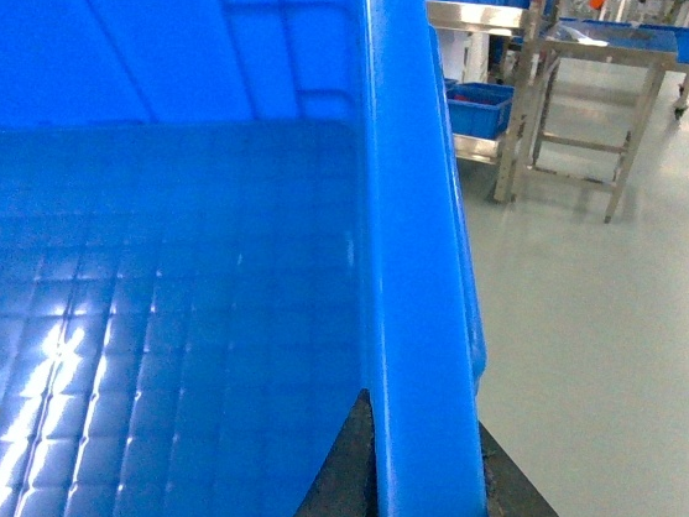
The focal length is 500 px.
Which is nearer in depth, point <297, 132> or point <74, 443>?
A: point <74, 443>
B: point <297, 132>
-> A
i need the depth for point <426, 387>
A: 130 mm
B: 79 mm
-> B
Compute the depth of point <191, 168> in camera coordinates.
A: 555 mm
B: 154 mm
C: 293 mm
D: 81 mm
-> C
